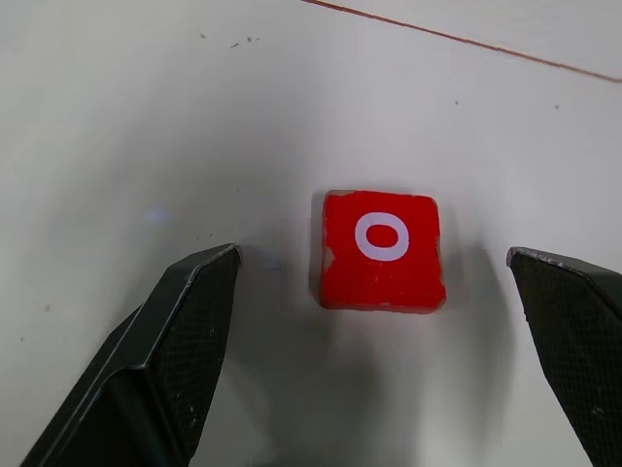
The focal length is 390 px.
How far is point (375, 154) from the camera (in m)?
0.117
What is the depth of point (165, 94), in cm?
11.7
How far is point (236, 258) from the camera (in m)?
0.099
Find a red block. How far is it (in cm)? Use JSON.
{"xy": [381, 263], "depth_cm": 9.8}
